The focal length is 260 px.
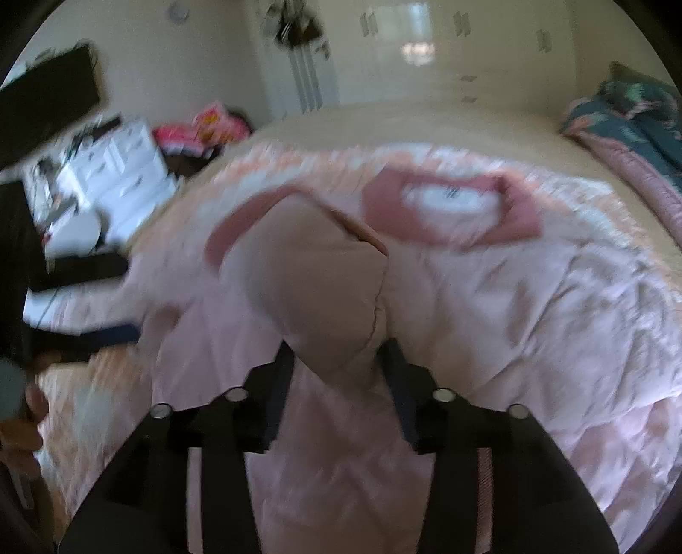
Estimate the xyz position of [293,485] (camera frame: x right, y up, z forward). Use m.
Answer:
(-0.028, -0.123, 0.117)

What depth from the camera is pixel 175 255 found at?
282mm

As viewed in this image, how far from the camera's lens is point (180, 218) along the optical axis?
450mm

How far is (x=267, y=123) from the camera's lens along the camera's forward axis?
8.795ft

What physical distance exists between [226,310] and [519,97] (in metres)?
2.661

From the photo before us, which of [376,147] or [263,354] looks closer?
[263,354]

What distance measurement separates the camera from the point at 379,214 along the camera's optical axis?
27.2cm

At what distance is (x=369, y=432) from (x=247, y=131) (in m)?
2.204

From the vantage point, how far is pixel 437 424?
6.8 cm

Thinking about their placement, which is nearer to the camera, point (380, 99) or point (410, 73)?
point (410, 73)

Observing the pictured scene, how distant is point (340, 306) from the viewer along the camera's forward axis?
0.370 feet

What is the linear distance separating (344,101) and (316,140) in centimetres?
181.5

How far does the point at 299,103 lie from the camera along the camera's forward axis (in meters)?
2.560

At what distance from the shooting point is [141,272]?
0.284 meters

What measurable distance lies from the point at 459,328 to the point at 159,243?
487 millimetres

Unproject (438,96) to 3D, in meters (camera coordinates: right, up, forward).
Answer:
(0.858, 1.590, 1.781)

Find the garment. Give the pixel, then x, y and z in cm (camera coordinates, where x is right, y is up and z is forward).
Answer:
(315, 273), at (-1.1, 0.2, 11.6)

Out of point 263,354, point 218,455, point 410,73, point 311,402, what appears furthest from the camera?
point 410,73
